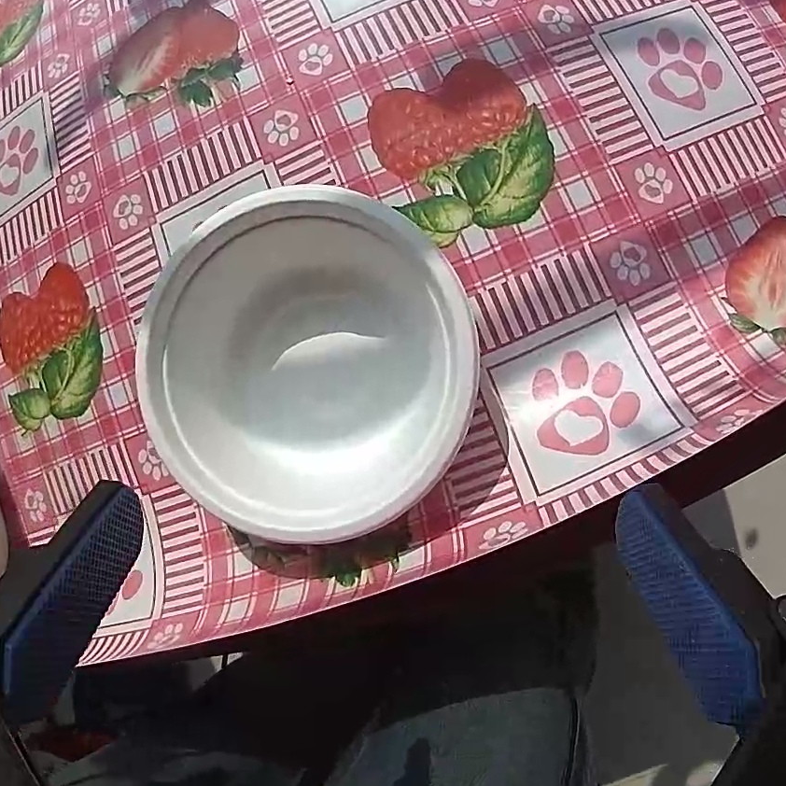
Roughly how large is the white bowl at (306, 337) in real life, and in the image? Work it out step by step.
Actual size ≈ 13.1 cm
Edges: (307, 187), (307, 542)
Size in the image = 542 - 187 = 355 px
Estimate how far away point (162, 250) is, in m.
0.277
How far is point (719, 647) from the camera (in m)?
0.065
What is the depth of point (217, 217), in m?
0.217
